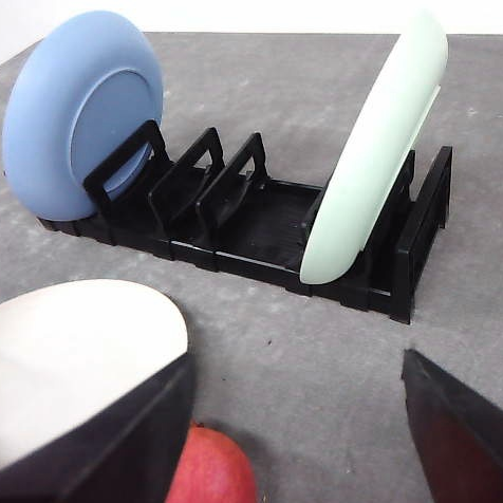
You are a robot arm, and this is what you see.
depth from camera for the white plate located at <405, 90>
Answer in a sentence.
In camera coordinates, the white plate located at <405, 90> has a depth of 24.9 centimeters.
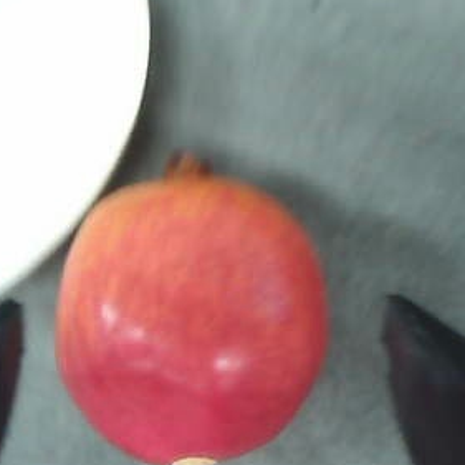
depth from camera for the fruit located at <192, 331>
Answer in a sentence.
In camera coordinates, the fruit located at <192, 331> has a depth of 17.9 centimeters.
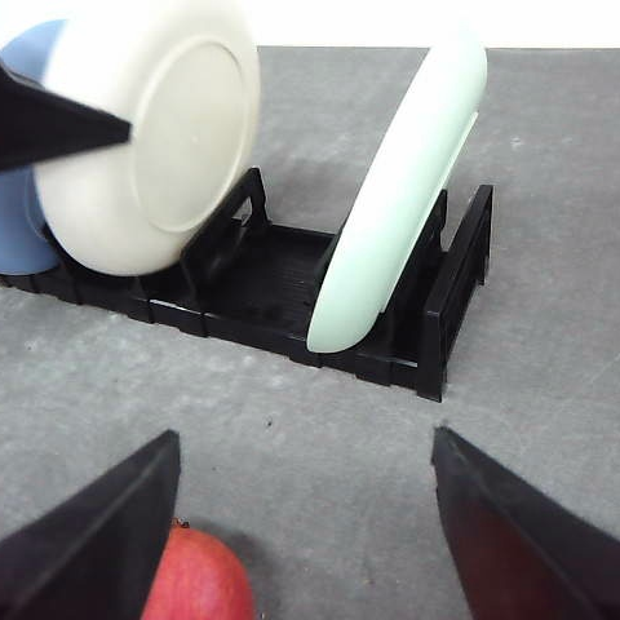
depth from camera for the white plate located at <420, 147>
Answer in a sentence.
In camera coordinates, the white plate located at <420, 147> has a depth of 24.9 centimeters.
